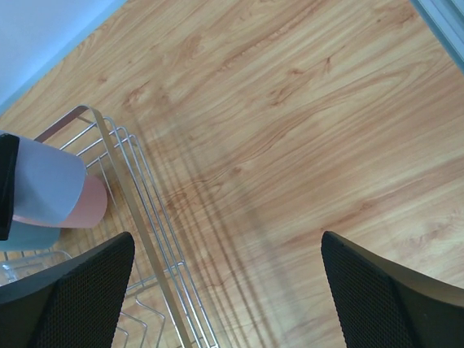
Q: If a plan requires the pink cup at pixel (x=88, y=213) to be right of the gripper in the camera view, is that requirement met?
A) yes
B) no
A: B
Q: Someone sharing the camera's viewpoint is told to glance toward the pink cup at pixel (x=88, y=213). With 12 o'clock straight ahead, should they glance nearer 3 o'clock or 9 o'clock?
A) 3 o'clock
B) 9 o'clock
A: B
